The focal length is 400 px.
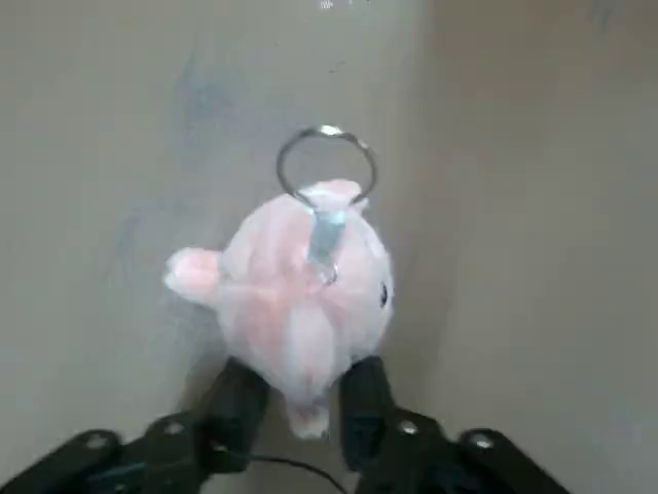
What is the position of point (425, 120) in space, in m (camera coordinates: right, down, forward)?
(0.053, -0.074, 0.226)

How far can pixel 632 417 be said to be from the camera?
8.62 inches

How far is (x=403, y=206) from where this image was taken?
218 millimetres

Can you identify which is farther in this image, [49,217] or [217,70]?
[217,70]

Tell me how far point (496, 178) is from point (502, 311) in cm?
7.5

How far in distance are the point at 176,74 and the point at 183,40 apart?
2.0 cm

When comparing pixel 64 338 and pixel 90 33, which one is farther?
pixel 90 33

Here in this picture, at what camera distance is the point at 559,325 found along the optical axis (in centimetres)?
22.0

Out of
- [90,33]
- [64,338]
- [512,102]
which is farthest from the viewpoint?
[512,102]

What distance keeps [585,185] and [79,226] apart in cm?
28.0

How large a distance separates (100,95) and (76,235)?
0.245 ft

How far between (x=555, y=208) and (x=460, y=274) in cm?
7.2

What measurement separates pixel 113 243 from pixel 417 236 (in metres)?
0.157

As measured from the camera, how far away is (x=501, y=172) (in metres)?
0.228

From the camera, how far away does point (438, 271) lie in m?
0.216

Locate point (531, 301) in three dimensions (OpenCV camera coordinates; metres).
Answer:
(0.111, 0.028, 0.220)

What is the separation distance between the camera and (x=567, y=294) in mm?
223

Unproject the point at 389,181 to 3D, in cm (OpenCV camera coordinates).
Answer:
(3.1, -3.8, 21.9)

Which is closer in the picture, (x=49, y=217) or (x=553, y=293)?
(x=49, y=217)

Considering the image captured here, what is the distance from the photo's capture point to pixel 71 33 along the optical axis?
208mm

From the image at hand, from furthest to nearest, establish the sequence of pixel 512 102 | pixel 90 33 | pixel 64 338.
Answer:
pixel 512 102 → pixel 90 33 → pixel 64 338

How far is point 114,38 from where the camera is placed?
211 mm

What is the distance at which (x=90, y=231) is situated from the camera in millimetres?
196
